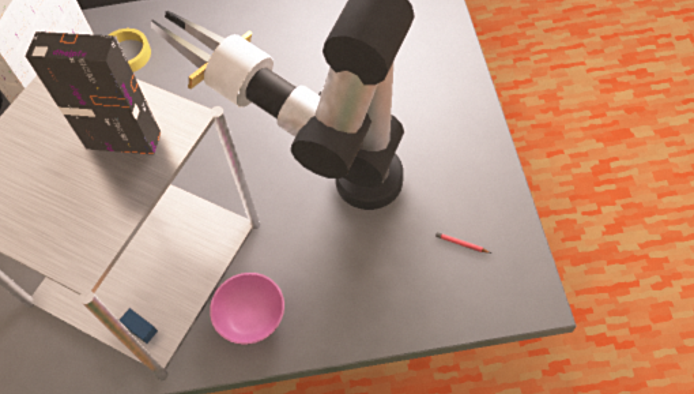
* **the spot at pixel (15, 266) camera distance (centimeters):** 113.1
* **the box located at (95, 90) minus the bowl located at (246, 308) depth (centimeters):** -32.8
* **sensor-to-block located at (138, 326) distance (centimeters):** 104.0
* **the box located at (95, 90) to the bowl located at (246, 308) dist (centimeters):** 44.6
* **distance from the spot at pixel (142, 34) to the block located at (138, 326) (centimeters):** 57.4
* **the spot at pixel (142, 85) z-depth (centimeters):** 90.5
